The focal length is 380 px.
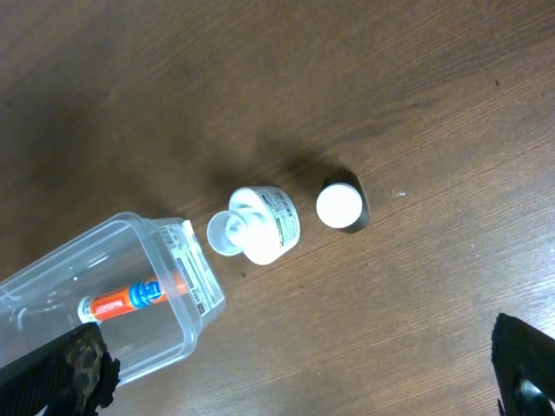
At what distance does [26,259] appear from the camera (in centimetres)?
47.5

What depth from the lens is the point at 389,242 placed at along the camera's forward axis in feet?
1.15

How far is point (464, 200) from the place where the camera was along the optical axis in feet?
1.08

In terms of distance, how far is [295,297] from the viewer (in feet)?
1.25

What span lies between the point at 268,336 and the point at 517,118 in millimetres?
311

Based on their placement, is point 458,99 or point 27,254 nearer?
point 458,99

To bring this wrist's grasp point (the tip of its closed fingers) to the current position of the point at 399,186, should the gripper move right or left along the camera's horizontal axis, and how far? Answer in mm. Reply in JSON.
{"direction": "right", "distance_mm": 112}

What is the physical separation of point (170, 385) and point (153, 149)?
0.881 feet

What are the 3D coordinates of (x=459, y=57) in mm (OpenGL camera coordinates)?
(159, 132, -323)

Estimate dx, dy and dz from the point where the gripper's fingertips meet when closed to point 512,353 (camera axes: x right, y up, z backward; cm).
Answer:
(4.8, 0.4, 1.8)

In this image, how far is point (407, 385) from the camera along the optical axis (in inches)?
14.06

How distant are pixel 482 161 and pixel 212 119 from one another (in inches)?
10.31

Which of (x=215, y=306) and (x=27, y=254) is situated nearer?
(x=215, y=306)

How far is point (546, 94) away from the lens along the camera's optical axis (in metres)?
0.31

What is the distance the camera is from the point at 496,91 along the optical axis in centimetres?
31.7

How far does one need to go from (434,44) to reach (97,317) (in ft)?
1.43

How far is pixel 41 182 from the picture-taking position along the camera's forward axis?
1.509 ft

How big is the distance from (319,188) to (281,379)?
8.02 inches

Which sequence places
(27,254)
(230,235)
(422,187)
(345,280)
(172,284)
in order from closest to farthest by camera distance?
(230,235) → (172,284) → (422,187) → (345,280) → (27,254)

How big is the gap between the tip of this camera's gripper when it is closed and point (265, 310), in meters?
0.30

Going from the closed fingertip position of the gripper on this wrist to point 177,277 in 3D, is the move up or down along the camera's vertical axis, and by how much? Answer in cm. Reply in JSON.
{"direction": "down", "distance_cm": 2.6}

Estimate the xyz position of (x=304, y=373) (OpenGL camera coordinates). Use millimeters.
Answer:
(28, -171, -385)

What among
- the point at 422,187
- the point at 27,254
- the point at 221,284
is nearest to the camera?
the point at 422,187

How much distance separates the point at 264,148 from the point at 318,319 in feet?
0.59

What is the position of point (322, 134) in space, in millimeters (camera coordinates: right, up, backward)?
(43, 71, -361)

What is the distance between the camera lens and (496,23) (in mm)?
313

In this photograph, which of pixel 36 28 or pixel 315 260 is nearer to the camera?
pixel 315 260
